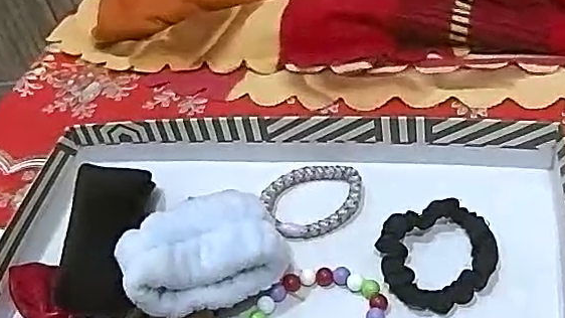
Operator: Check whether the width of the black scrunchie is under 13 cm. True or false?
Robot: True.
